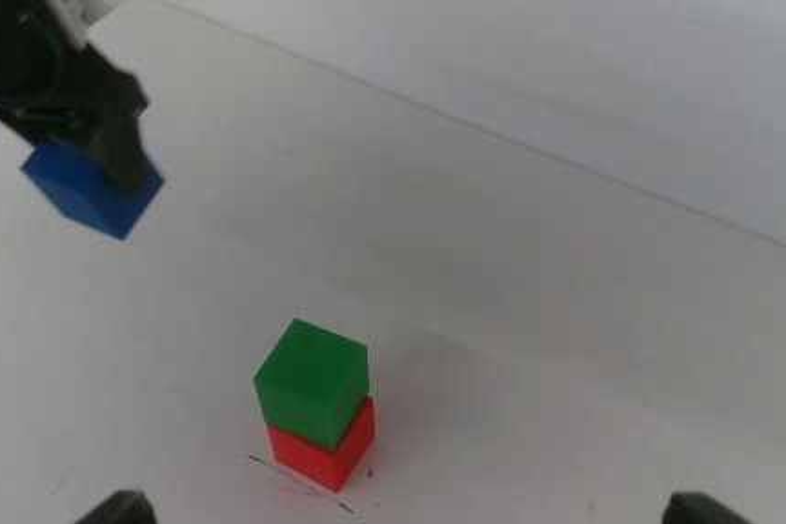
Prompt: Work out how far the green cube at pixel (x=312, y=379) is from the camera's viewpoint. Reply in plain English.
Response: That's 19in.

